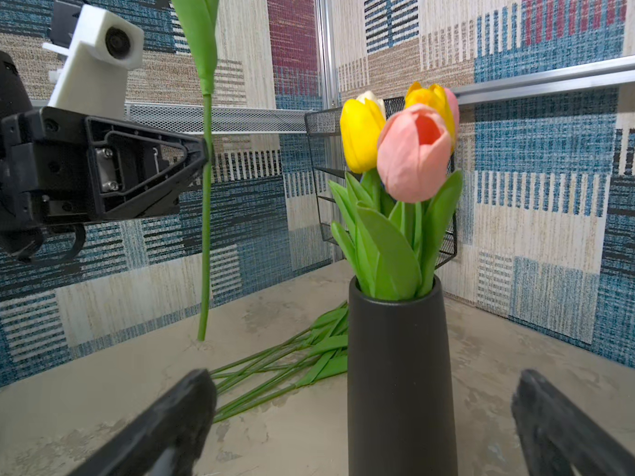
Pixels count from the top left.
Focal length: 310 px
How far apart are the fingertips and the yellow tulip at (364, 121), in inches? 5.7 inches.
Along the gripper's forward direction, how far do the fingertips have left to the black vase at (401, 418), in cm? The black vase at (401, 418): 7.2 centimeters.
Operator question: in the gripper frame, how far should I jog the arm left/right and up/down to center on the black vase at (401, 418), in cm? Shift 2.8 centimeters right and 13.0 centimeters down.
